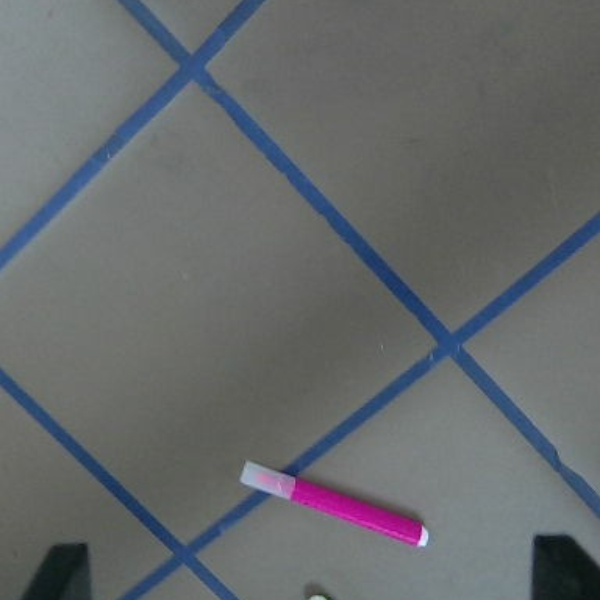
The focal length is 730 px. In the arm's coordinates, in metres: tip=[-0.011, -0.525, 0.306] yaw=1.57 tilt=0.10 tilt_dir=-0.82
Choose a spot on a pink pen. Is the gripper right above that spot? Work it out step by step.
Pink pen: pixel (394, 525)
Spot straight below the gripper: (306, 298)
Gap right in the picture ≈ 0.057 m
Gap up in the picture ≈ -0.156 m
Picture right, in the arm's axes = (cos(yaw), sin(yaw)) = (cos(1.57), sin(1.57)) = (0.001, 1.000)
Picture up, in the arm's axes = (-sin(yaw), cos(yaw)) = (-1.000, 0.001)
Move = gap right × picture right + gap up × picture up = 0.057 × (0.001, 1.000) + (-0.156) × (-1.000, 0.001) = (0.156, 0.057) m
New position = tip + move = (-0.011, -0.525) + (0.156, 0.057) = (0.145, -0.468) m
Length of the move = √(0.156² + 0.057²) = 0.166 m
Lined up (within 0.02 m)? 0.166 ≥ 0.02, so no
